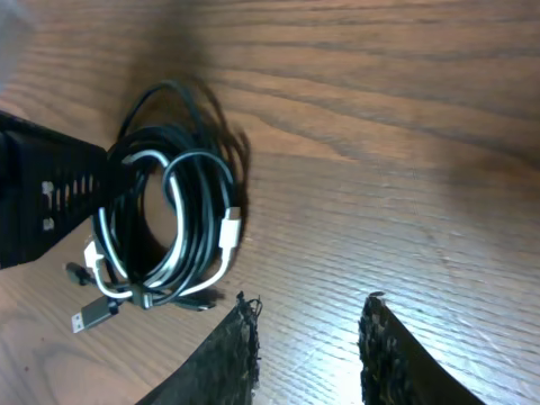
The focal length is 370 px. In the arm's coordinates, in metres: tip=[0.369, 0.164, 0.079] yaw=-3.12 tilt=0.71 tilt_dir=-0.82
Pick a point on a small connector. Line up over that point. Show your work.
Small connector: at (100, 309)
Spot straight below the gripper: (395, 288)
Gap right in the picture: about -0.217 m
Gap up in the picture: about -0.032 m
Picture right, in the arm's axes = (cos(yaw), sin(yaw)) = (cos(-3.12), sin(-3.12)) = (-1.000, -0.022)
Picture up, in the arm's axes = (-sin(yaw), cos(yaw)) = (0.022, -1.000)
Move = gap right * picture right + gap up * picture up = -0.217 * (-1.000, -0.022) + (-0.032) * (0.022, -1.000) = (0.216, 0.037) m
New position = tip + move = (0.369, 0.164) + (0.216, 0.037) = (0.585, 0.201) m
Distance to move = sqrt(0.216^2 + 0.037^2) = 0.219 m
Already lined up (within 0.02 m)? 0.219 >= 0.02, so no
